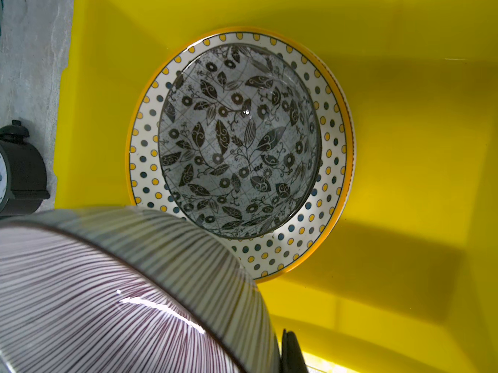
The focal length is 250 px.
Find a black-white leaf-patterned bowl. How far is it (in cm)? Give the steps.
Pixel: (266, 194)
Edges: (149, 83), (344, 203)
Span in the image = sqrt((344 - 149)^2 + (203 - 83)^2) = 229 px
Real span ≈ 20.1 cm
Depth = focal length * real span / span in the image = 250 * 20.1 / 229 = 21.9 cm
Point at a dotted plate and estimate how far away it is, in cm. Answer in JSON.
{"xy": [270, 253], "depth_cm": 22.1}
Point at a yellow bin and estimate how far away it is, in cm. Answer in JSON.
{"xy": [430, 305], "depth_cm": 22.1}
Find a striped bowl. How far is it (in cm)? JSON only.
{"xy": [122, 316], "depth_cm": 11.8}
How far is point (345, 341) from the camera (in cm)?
17.2
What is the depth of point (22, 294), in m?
0.092
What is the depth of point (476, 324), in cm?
18.0
